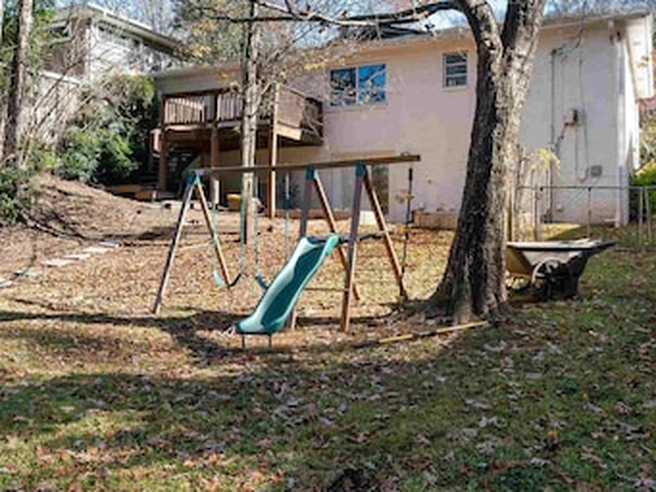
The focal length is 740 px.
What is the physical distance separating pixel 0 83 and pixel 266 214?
272 inches

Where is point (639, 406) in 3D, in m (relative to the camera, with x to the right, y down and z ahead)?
(2.11, 1.09, 5.44)

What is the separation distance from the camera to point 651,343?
7119 millimetres

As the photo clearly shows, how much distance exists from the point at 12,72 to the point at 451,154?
10709 mm

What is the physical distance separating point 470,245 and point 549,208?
34.6ft

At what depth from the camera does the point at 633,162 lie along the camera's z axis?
19795 mm

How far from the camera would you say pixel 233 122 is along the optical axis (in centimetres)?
1913

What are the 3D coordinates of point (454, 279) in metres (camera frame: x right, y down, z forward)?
(1.29, 0.33, 7.87)

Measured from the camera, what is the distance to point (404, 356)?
678cm

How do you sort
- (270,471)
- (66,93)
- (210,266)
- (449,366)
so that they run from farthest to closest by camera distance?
(66,93) → (210,266) → (449,366) → (270,471)

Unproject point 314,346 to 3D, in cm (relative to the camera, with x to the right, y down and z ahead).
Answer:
(-15, 96, 721)

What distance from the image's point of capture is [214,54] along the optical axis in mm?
19573

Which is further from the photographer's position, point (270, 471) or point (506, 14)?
point (506, 14)

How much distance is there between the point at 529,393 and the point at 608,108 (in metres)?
13.1

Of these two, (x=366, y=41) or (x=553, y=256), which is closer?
(x=553, y=256)

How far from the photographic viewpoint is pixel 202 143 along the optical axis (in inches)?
825

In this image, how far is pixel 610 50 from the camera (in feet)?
56.2

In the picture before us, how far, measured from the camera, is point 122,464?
177 inches

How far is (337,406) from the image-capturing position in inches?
218

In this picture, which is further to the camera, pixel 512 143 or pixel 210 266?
pixel 210 266

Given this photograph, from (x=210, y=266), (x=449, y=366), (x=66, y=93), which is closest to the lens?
(x=449, y=366)

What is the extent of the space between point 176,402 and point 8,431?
48.8 inches

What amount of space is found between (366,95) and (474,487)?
16588mm
